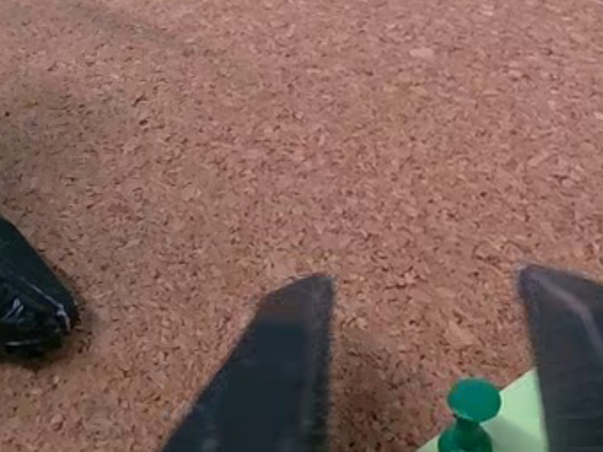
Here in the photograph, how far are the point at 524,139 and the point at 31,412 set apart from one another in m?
0.105

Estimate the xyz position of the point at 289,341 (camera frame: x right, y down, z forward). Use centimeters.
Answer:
(-0.1, 1.3, 7.9)

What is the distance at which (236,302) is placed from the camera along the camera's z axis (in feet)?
0.407

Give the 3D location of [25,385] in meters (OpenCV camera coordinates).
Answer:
(-0.045, 0.026, 0.118)

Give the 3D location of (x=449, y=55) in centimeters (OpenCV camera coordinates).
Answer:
(3.6, -4.2, 16.9)

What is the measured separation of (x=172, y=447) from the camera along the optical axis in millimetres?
67

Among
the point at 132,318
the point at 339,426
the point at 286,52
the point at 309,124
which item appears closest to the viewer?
the point at 339,426

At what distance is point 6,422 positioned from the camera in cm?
11.4

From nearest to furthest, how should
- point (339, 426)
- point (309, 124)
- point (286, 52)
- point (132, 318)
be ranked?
1. point (339, 426)
2. point (132, 318)
3. point (309, 124)
4. point (286, 52)

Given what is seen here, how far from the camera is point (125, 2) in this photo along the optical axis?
0.703ft

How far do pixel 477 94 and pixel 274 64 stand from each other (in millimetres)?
52

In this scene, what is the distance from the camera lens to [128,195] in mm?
149

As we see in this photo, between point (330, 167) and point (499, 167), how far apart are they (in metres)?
0.034

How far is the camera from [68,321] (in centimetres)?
11.7

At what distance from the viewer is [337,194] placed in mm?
139

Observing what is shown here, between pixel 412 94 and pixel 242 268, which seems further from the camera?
pixel 412 94

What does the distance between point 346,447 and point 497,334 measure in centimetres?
3.0

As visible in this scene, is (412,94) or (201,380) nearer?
(201,380)

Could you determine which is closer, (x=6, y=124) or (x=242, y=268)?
(x=242, y=268)

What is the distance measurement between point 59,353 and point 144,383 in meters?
0.018

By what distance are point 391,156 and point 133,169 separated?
0.056 meters

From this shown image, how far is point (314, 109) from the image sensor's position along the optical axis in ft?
0.528

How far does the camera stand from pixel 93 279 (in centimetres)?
13.4
